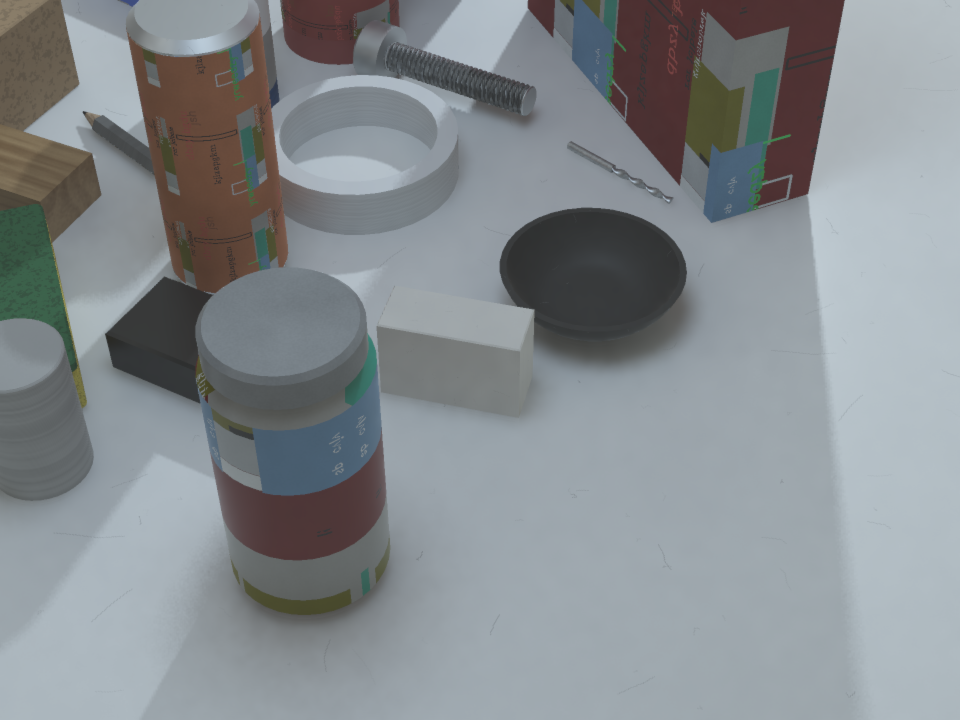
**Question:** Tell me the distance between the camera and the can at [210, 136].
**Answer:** About 61.9 centimetres

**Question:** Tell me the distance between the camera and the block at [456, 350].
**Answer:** About 61.3 centimetres

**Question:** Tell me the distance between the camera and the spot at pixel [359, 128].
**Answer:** About 77.4 centimetres

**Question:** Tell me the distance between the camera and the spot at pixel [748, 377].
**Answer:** About 64.8 centimetres

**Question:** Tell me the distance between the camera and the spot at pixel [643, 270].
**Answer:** About 68.4 centimetres

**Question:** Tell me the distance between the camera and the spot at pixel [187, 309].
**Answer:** About 64.6 centimetres

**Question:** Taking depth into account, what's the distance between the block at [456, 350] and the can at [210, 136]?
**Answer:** About 13.2 centimetres

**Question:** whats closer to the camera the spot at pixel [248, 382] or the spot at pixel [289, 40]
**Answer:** The spot at pixel [248, 382]

